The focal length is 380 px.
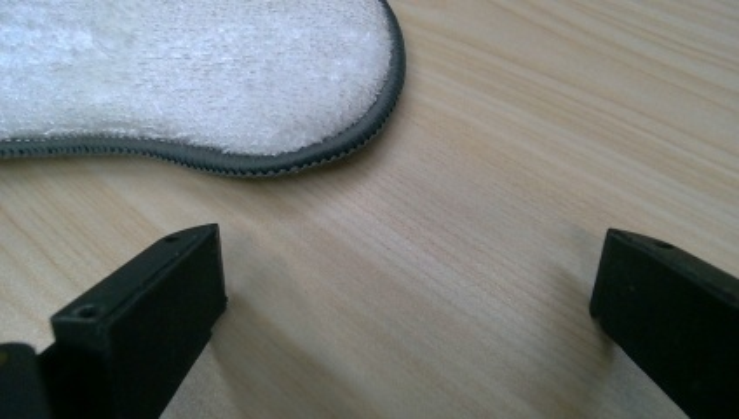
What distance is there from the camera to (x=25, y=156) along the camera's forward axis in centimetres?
10.6

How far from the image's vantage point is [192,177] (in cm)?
11.4

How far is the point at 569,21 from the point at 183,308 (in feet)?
0.538

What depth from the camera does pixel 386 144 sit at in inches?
4.70

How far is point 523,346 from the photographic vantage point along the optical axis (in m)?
0.092

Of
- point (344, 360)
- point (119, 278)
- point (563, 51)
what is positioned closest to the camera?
point (119, 278)

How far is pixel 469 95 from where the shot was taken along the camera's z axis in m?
0.129

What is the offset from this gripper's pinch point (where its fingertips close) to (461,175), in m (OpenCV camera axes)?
(0.019, -0.017, 0.002)

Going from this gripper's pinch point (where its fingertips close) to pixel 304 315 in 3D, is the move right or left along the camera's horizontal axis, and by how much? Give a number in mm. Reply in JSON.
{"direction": "left", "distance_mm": 25}

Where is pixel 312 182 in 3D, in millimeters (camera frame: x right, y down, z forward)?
(-17, -8, 113)

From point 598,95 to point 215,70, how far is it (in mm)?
125

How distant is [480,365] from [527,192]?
51 millimetres

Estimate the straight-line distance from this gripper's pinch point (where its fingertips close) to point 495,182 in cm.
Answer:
3.3

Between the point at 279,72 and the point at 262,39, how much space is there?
0.015m

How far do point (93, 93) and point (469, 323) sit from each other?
0.120 meters

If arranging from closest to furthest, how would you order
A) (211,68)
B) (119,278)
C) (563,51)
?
(119,278) < (211,68) < (563,51)

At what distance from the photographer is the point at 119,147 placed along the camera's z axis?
4.16 inches

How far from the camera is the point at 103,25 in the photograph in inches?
4.57

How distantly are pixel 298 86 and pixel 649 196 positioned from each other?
4.25 inches

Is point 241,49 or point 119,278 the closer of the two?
point 119,278

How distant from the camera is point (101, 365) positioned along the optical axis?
51 millimetres

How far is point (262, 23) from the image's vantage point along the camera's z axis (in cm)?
12.0

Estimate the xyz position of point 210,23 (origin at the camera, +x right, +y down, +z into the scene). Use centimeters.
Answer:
(-5.0, -5.8, 11.8)

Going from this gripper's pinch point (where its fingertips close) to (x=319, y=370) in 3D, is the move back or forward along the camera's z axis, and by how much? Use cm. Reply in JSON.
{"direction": "back", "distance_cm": 2.3}

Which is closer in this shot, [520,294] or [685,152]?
[520,294]

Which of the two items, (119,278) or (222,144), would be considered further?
(222,144)

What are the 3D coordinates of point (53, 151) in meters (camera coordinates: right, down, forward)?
(-0.089, -0.016, 0.106)
